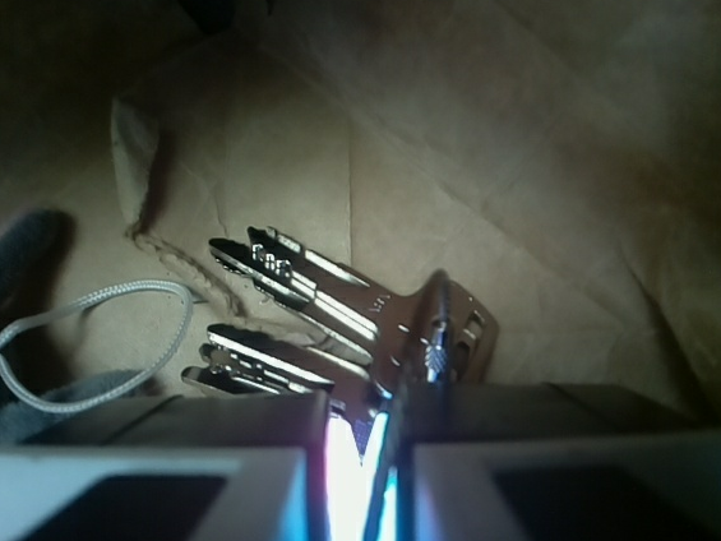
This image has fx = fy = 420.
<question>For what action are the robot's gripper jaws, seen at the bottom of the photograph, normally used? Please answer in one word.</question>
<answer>Grasping</answer>
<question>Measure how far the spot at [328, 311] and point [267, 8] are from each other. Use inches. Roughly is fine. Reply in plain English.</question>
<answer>Between the spot at [328, 311] and point [267, 8], the distance is 3 in.</answer>
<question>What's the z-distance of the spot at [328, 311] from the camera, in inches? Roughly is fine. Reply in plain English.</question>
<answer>The camera sees the spot at [328, 311] at a depth of 3 in.</answer>
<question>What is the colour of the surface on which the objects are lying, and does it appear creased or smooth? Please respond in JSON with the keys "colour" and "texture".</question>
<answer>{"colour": "brown", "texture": "creased"}</answer>
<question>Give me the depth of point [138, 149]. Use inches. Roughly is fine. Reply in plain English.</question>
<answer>Point [138, 149] has a depth from the camera of 3 in.</answer>
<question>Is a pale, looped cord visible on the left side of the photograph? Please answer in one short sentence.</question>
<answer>Yes, a pale, looped cord is visible on the left side.</answer>
